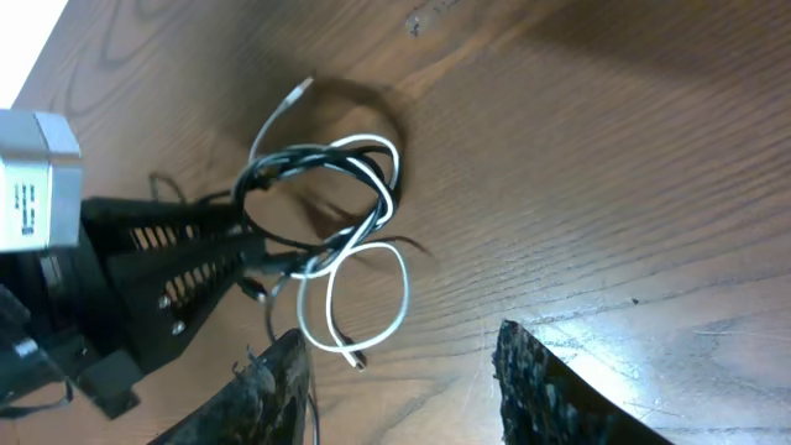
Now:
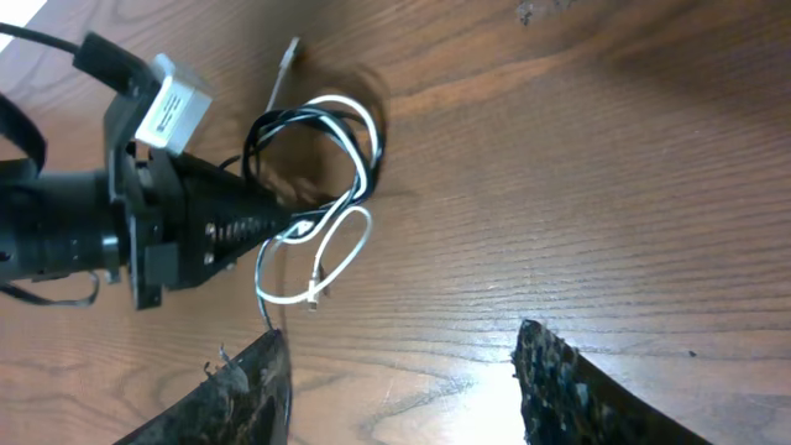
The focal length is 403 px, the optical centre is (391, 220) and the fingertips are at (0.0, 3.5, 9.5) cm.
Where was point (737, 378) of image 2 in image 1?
[678, 314]
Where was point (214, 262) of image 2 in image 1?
[186, 327]
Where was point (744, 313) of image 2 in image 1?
[667, 252]
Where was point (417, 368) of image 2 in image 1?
[406, 376]
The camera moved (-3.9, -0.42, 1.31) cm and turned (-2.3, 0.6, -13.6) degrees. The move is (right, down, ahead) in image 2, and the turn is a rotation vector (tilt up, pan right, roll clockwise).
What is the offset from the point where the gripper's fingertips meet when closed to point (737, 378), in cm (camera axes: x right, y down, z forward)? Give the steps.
Same point in image 1: (678, 314)
Lens distortion: small
Without the rotation = (678, 314) rotated by (2.3, -0.6, 13.6) degrees = (641, 360)
Disparity in x = 641 - 737 = -96 px
Pixels from centre = 641 - 391 = 250 px
Depth = (focal length * move right - pixels from centre * move ahead) / disparity = (403 * (-3.9) - 250 * 1.31) / (-96) = (-1571.7 - 327.5) / (-96) = -1899.2 / (-96) = 19.8 cm
Right of the camera: about 17.2 cm
Down from the camera: about 7.9 cm
Offset = (right, down, depth) - fingertips = (17.2, 7.9, 19.8) - (0.0, 3.5, 9.5) = (17.2, 4.4, 10.3) cm
Is that point where the fingertips would close? no
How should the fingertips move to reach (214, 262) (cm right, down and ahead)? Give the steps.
Same point in image 1: (186, 327)
Lens distortion: small
Without the rotation = (186, 327) rotated by (2.3, -0.6, 13.6) degrees = (165, 259)
Disparity in x = 165 - 214 = -49 px
Pixels from centre = 165 - 391 = -226 px
Depth = (focal length * move right - pixels from centre * move ahead) / disparity = (403 * (-3.9) - (-226) * 1.31) / (-49) = (-1571.7 - (-296.06)) / (-49) = -1275.64 / (-49) = 26.0 cm
Right of the camera = (x - centre x) * depth / focal length = (214 - 391) * 26.0 / 403 = -11.4 cm
Down from the camera = (y - centre y) * depth / focal length = (262 - 220) * 26.0 / 403 = 2.7 cm
Offset = (right, down, depth) - fingertips = (-11.4, 2.7, 26.0) - (0.0, 3.5, 9.5) = (-11.4, -0.8, 16.5) cm
Is that point where the fingertips would close? no
